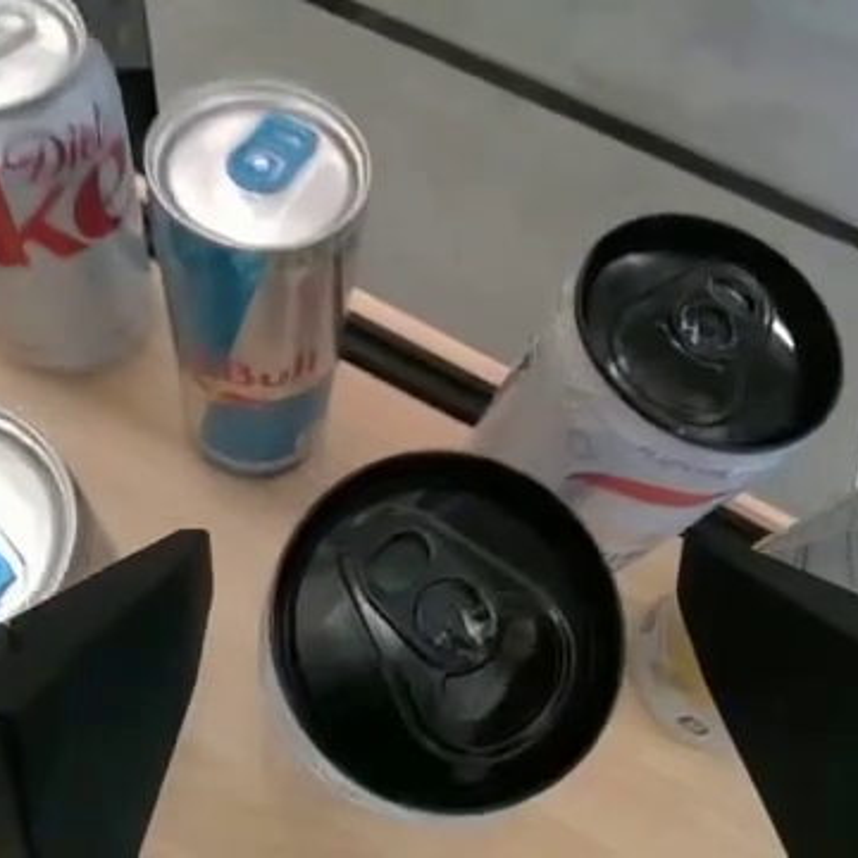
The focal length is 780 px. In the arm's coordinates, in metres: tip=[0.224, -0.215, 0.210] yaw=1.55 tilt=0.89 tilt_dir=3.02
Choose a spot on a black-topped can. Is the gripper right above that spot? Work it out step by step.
Black-topped can: at (442, 608)
Spot straight below the gripper: (437, 596)
Offset right in the picture ≈ 0.001 m
Offset up in the picture ≈ -0.002 m
Picture right, in the arm's axes = (cos(yaw), sin(yaw)) = (cos(1.55), sin(1.55)) = (0.021, 1.000)
Picture up, in the arm's axes = (-sin(yaw), cos(yaw)) = (-1.000, 0.021)
Move = offset right × picture right + offset up × picture up = 0.001 × (0.021, 1.000) + (-0.002) × (-1.000, 0.021) = (0.002, 0.001) m
Goal = tip + move = (0.224, -0.215) + (0.002, 0.001) = (0.226, -0.214) m
Length of the move = √(0.002² + 0.001²) = 0.002 m
Lined up (within 0.02 m)? 0.002 < 0.02, so yes
